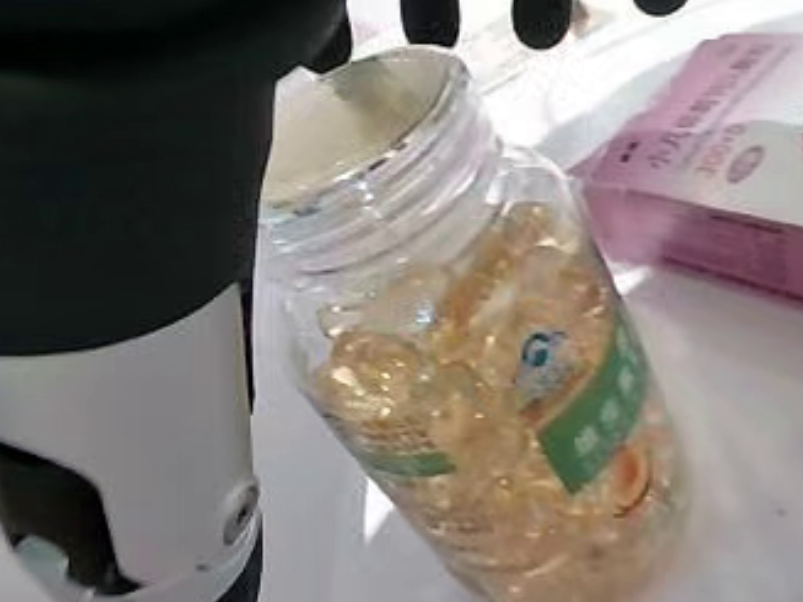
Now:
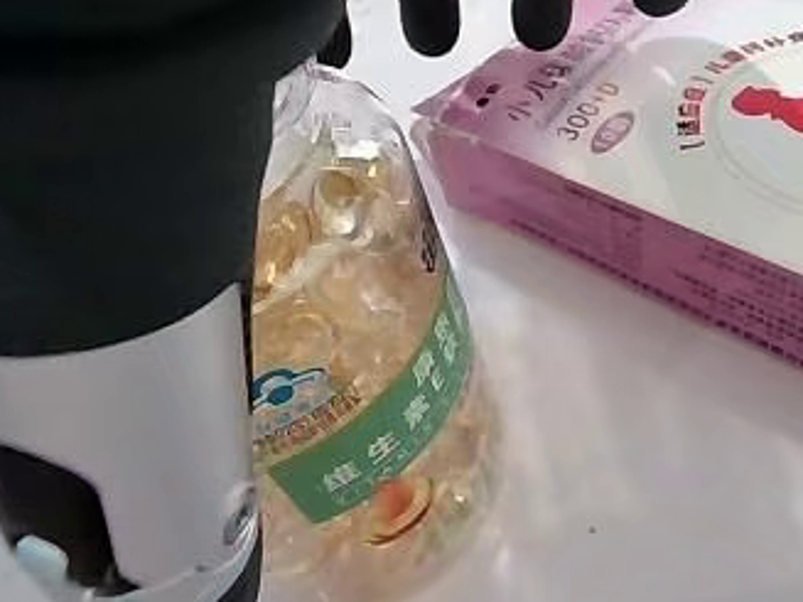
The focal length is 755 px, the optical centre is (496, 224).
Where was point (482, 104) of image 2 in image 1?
[625, 159]
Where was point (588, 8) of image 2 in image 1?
[706, 67]
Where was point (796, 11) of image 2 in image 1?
out of view
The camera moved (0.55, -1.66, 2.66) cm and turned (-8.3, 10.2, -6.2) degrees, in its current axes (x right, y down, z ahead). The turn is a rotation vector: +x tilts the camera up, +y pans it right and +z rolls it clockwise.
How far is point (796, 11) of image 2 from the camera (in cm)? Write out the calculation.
Same point in image 1: out of view, so can't triangulate
Estimated depth ≈ 17.7 cm
